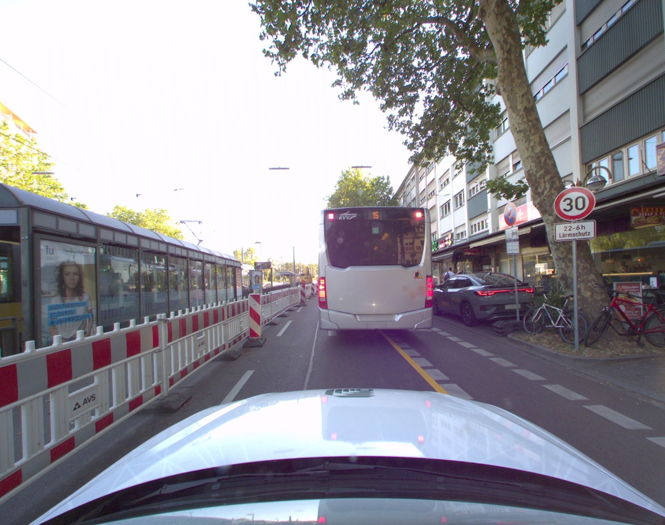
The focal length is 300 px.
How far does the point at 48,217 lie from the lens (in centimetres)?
509

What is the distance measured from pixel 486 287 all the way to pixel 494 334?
1412 mm

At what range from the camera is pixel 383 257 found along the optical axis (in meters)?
6.35

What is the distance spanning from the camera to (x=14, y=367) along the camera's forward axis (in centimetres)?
444

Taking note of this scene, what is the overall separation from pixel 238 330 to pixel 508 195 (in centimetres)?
701

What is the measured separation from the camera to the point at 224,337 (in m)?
5.79

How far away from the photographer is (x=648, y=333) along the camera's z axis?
204 inches

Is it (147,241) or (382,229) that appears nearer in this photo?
(382,229)

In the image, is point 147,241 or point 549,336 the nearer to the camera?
point 549,336

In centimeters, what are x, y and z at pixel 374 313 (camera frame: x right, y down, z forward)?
(92, 109, 633)

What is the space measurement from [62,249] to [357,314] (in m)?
5.48

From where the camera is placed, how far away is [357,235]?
6.42 metres

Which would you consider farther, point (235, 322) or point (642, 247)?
point (642, 247)

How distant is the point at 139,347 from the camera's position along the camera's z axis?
3.30 m

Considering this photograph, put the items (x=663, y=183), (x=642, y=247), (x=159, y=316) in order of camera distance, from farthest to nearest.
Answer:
(x=642, y=247) > (x=663, y=183) > (x=159, y=316)

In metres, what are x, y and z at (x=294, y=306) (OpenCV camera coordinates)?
(-2.10, 2.45, 16.67)

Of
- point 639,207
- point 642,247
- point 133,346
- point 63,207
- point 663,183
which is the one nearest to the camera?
point 133,346

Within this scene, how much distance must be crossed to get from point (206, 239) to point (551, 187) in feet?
163

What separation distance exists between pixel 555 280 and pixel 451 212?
22.9 metres

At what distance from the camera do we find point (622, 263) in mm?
15063

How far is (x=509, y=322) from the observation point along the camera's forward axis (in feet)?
23.5

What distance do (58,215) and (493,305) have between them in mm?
9807

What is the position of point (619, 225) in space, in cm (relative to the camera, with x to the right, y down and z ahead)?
(1036, -130, 1029)
